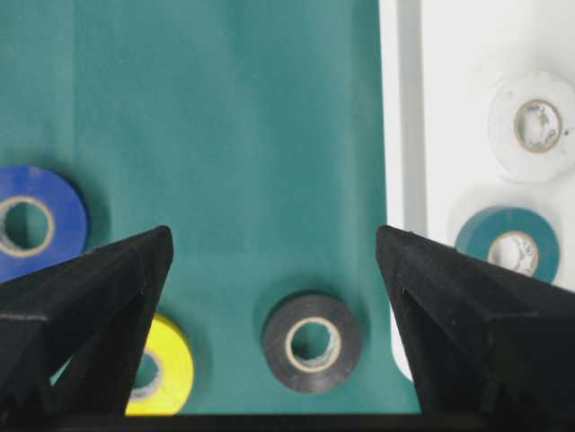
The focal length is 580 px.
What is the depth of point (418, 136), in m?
0.401
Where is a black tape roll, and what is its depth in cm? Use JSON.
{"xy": [314, 342], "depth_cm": 40.2}
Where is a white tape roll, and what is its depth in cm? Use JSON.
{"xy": [535, 126], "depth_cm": 41.4}
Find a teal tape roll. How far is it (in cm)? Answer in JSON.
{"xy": [512, 246], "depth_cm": 41.5}
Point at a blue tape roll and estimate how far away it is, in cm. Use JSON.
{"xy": [40, 224], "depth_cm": 36.8}
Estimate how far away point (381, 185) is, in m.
0.401
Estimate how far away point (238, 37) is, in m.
0.382
